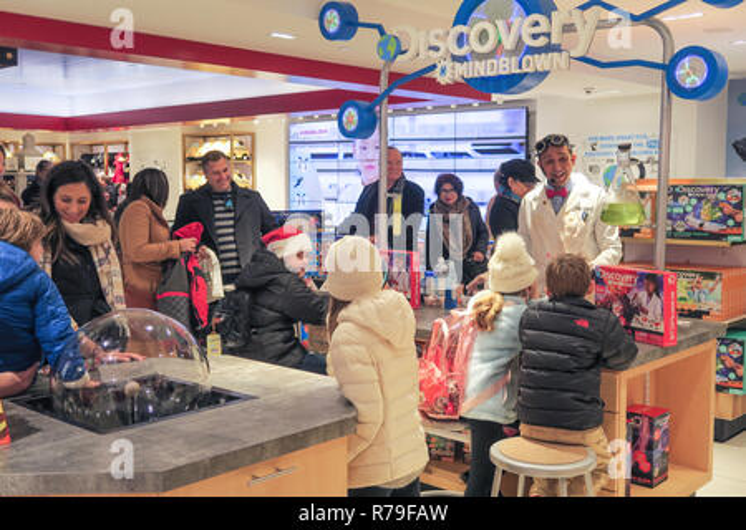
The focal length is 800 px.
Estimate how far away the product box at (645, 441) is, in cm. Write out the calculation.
Endpoints: (648, 405), (648, 487)
Actual size: about 39.3 cm
Size in the image = 487 - 405 = 82 px
Depth = focal length * actual size / size in the image = 800 * 39.3 / 82 = 383.4 cm
